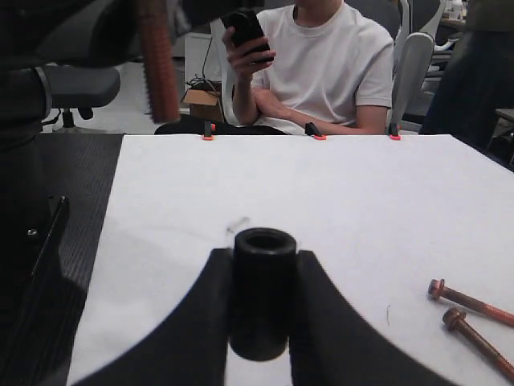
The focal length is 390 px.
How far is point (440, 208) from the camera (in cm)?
48.6
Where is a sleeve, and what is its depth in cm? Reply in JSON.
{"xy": [263, 297], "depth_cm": 10.5}
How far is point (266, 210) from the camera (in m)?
0.445
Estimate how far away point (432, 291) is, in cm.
34.0
